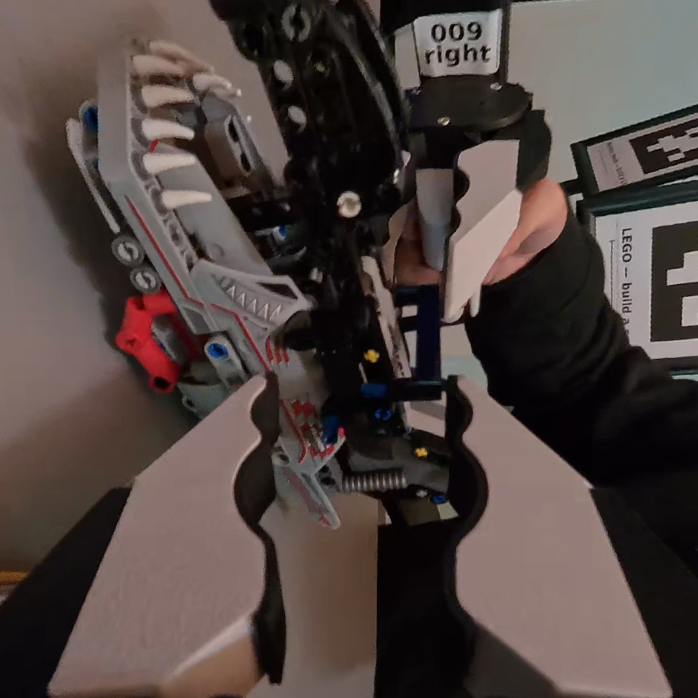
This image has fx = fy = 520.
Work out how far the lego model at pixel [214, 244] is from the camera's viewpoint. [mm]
around 141 mm
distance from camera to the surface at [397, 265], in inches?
around 12.1 in
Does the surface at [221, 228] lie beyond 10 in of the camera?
no
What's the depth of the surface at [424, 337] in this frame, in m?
around 0.172 m
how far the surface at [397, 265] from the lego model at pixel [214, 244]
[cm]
around 17.9 cm
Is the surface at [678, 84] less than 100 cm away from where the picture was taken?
no
